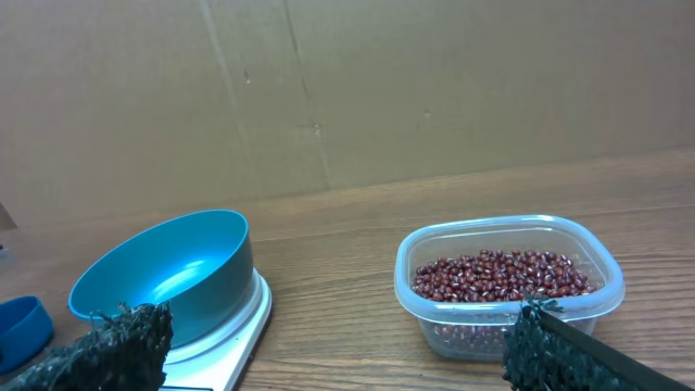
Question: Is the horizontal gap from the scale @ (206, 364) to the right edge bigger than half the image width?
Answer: yes

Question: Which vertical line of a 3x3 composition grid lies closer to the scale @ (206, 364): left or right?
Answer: left

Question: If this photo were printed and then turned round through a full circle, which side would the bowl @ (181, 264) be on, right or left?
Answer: left

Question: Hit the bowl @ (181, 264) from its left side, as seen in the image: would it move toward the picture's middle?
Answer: yes

